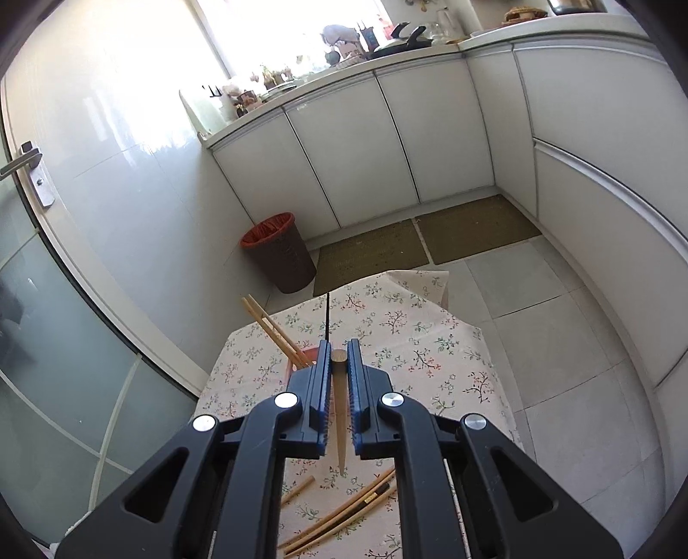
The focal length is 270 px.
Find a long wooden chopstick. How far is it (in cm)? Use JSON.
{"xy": [383, 478], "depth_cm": 29.1}
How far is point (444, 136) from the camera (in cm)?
94.7
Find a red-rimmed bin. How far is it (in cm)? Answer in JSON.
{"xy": [273, 243], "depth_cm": 102.0}
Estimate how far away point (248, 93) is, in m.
1.270
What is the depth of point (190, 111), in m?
0.881
